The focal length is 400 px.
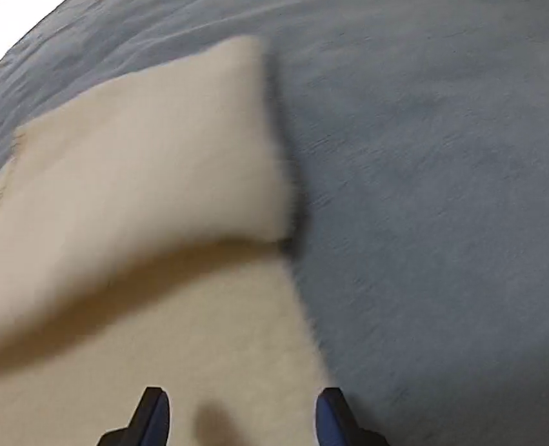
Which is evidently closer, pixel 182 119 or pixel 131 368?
pixel 131 368

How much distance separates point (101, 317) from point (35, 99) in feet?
1.452

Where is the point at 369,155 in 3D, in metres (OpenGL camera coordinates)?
(0.044, 0.032, -0.178)

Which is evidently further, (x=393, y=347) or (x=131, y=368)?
(x=131, y=368)

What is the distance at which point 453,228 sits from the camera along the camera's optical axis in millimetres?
140

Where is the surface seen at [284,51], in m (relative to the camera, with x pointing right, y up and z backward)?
(0.009, 0.120, -0.258)

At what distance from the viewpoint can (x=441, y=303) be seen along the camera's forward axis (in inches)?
4.94

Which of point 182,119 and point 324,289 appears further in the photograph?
point 182,119

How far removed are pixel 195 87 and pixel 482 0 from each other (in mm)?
209

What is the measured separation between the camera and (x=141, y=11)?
1.493 ft

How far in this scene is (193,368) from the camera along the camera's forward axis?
0.143 m

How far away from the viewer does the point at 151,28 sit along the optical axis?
0.399 metres

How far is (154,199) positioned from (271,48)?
14.7 centimetres

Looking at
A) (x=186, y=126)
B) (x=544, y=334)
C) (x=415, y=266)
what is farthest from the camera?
(x=186, y=126)

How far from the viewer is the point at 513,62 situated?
0.178 meters

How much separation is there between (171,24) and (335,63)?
241 millimetres

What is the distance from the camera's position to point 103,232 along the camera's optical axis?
201mm

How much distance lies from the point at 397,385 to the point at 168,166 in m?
0.157

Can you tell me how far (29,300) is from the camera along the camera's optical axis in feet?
0.643

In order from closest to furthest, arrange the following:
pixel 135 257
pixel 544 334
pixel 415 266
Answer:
pixel 544 334
pixel 415 266
pixel 135 257

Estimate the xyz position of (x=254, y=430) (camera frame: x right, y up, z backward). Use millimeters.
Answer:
(-6, -70, -120)

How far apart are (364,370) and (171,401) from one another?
74 millimetres

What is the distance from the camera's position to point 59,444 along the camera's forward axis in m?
0.141
